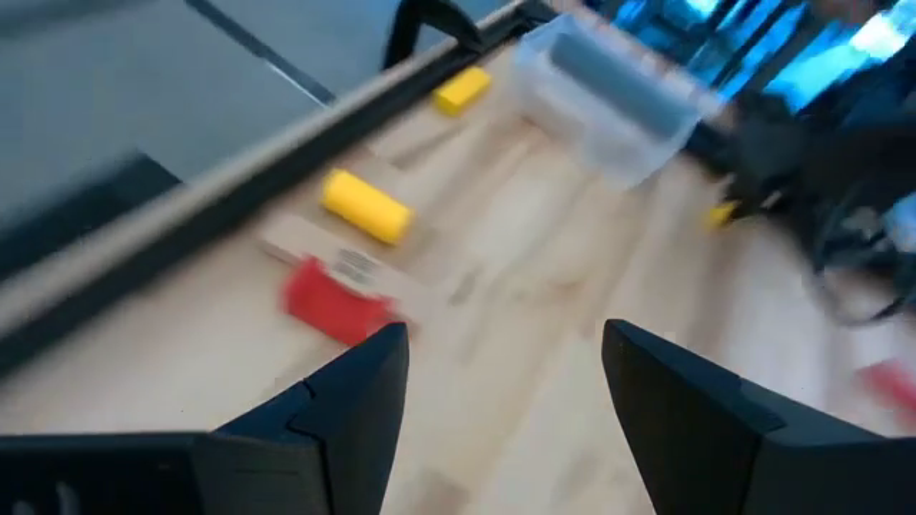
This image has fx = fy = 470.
- If the camera faces along -z, as in OpenGL, which would have the larger z coordinate, the yellow block located at (x=463, y=90) or the red block located at (x=345, y=314)?
- the red block
- A gripper starting at the camera moves straight at a fixed speed. Which of the red block located at (x=345, y=314) or the yellow block located at (x=463, y=90) takes more time to reach?
- the yellow block
